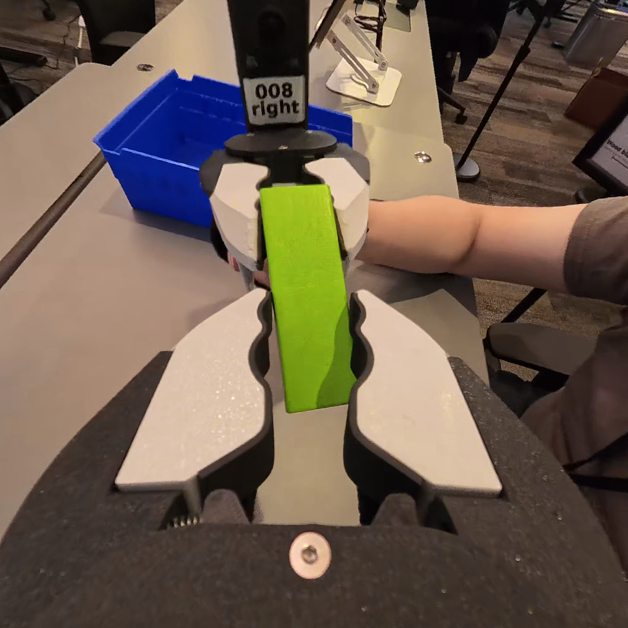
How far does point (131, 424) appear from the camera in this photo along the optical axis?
7.3 centimetres

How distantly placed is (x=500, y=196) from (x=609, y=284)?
180.6cm

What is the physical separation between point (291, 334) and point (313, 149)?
13.5 cm

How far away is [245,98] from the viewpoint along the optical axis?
225 millimetres

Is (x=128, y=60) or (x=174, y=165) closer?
(x=174, y=165)

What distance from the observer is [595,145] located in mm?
684

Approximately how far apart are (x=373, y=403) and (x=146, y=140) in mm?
548

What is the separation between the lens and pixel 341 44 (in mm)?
797

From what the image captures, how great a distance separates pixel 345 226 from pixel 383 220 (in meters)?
0.287

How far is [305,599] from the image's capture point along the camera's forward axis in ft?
0.148

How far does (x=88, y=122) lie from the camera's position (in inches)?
22.68

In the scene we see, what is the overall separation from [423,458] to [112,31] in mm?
1491

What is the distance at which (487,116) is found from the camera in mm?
1710

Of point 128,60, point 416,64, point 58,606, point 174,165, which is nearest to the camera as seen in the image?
point 58,606

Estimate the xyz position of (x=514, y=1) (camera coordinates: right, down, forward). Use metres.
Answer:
(2.251, -3.504, 3.851)

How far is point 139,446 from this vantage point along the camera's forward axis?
6.8 cm

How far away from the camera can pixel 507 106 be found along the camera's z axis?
2.533 meters

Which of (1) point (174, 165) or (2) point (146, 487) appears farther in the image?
(1) point (174, 165)

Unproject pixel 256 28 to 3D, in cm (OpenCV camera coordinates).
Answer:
(-3.2, -16.1, 19.4)

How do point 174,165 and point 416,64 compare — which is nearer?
point 174,165

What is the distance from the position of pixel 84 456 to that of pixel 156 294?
1.250 ft

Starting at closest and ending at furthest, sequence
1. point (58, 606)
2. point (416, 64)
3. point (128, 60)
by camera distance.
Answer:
point (58, 606)
point (128, 60)
point (416, 64)

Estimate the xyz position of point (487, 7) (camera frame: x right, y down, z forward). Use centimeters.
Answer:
(81.3, -142.9, 160.1)
